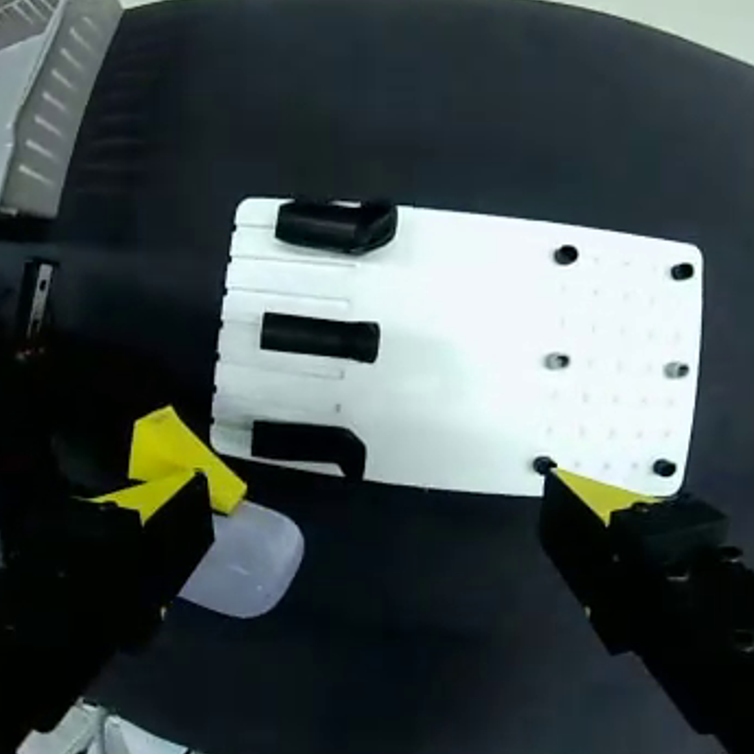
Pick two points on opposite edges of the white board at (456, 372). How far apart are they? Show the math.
True span ≈ 15.6 cm
Edges: (445, 487), (472, 215)
Apparent span = √((472 - 445)² + (487 - 215)²) = 273 px
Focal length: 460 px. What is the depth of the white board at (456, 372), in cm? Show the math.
Distance from the camera = focal length × true span / apparent span = 460 × 15.6 / 273 = 26.3 cm
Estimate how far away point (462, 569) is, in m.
0.25
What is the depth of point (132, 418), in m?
0.27
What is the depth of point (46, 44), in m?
0.22
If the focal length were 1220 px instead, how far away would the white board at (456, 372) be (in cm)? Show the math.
Distance from the camera = focal length × true span / apparent span = 1220 × 15.6 / 273 = 69.7 cm
